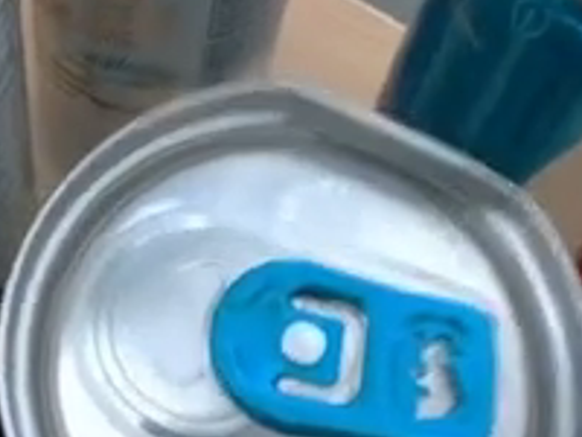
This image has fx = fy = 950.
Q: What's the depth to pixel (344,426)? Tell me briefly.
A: The camera sees pixel (344,426) at a depth of 8.1 centimeters.
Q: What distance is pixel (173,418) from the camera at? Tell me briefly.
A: In camera coordinates, pixel (173,418) has a depth of 8.1 centimeters.
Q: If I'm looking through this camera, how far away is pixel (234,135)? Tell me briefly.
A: In camera coordinates, pixel (234,135) has a depth of 9.3 centimeters.
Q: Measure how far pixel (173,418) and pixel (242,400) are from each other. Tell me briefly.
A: The segment joining pixel (173,418) and pixel (242,400) has a length of 0.6 centimeters.
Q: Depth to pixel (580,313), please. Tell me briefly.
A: Pixel (580,313) has a depth from the camera of 8.9 centimeters.
